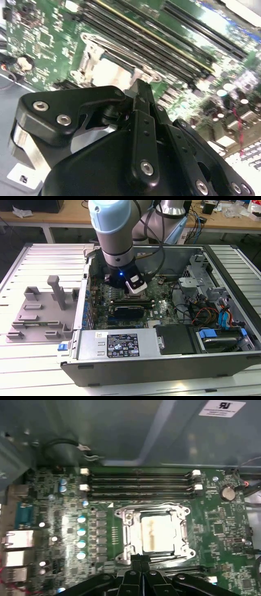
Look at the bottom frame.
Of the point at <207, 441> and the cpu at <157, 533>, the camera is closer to the point at <207, 441>.
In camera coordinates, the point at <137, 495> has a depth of 0.218 m.
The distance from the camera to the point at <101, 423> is 0.144 m.
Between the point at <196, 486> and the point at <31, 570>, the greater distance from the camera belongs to the point at <196, 486>.
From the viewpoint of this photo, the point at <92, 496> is 0.205 m away.
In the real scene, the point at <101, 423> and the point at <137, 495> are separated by 0.103 m, point to point.
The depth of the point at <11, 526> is 0.172 m.
